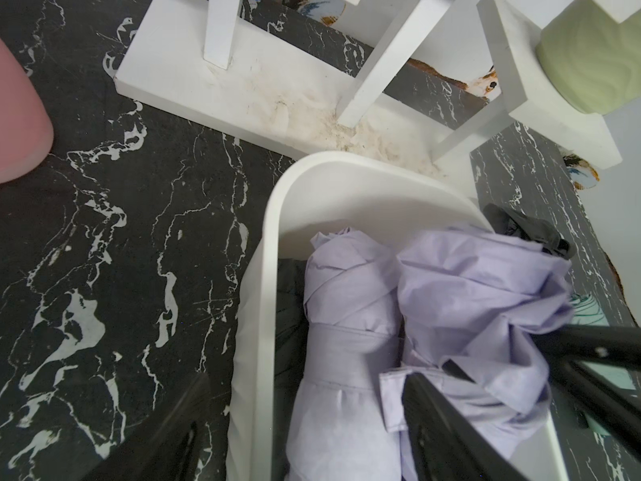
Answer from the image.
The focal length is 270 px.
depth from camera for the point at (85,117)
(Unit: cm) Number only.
21.2
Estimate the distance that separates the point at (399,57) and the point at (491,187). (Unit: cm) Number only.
31.4
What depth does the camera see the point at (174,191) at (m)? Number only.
0.228
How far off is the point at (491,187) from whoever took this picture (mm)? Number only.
468
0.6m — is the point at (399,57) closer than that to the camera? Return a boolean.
true
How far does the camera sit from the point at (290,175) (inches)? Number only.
4.9
